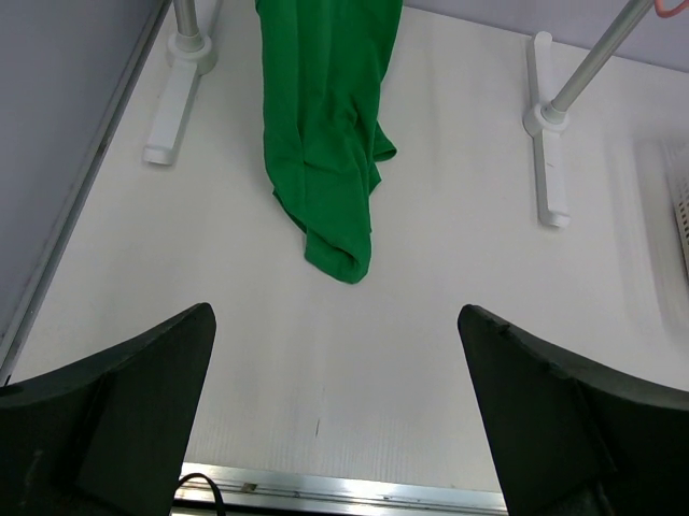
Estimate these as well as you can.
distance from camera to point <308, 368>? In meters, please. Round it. 0.42 m
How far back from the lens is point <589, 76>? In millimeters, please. 527 mm
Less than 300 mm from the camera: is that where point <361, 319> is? no
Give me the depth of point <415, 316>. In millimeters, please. 465 mm
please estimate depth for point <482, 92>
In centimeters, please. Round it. 63 cm
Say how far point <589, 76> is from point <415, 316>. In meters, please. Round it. 0.38 m
